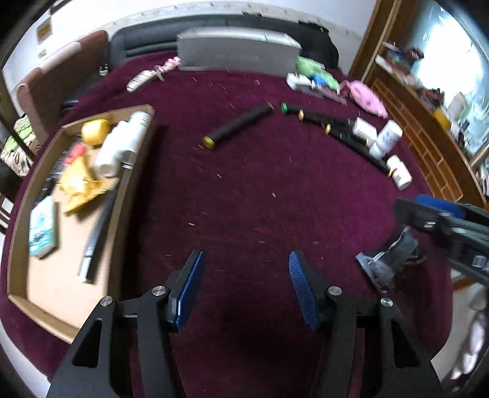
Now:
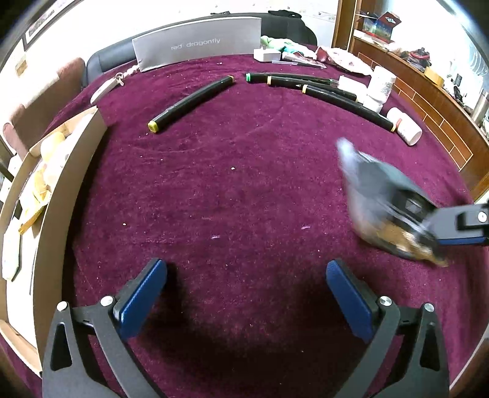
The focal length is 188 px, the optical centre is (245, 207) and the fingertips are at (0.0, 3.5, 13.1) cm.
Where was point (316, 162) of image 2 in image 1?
[329, 198]
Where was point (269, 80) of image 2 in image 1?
[301, 116]
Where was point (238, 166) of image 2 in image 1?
[276, 192]
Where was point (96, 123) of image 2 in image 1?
[153, 124]
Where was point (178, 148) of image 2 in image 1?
[230, 167]
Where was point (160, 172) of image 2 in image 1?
[218, 186]
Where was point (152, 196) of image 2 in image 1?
[214, 205]
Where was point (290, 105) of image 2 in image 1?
[315, 143]
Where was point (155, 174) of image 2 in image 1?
[214, 187]
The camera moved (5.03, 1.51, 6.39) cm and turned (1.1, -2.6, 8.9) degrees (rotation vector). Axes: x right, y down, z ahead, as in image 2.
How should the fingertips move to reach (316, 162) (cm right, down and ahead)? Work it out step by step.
Match in image 1: (329, 198)
Lens distortion: small
With the camera's turn undone = (329, 198) rotated by (-1.1, 2.6, -8.9) degrees = (337, 188)
Shift in y = 188 - 162 = 26 px
Pixels from centre = 188 - 207 = -19 px
Depth = (focal length · move down - pixels from centre · move ahead) / shift = (188 · 1.51 - (-19) · 6.39) / 26 = (283.88 - (-121.41)) / 26 = 405.29 / 26 = 15.6 cm
Right of the camera ≈ 6.4 cm
Down from the camera ≈ -4.1 cm
From the fingertips = (right, down, depth) - fingertips = (6.4, -4.1, 15.6) - (0.0, 3.5, 13.1) = (6.4, -7.6, 2.5) cm
Between the fingers? no
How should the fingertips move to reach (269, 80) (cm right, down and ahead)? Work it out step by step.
Match in image 1: (301, 116)
Lens distortion: too large to triangulate
Depth by eye ≈ 22.4 cm
Right of the camera ≈ 3.5 cm
Down from the camera ≈ -18.2 cm
From the fingertips = (right, down, depth) - fingertips = (3.5, -18.2, 22.4) - (0.0, 3.5, 13.1) = (3.5, -21.7, 9.3) cm
Between the fingers? no
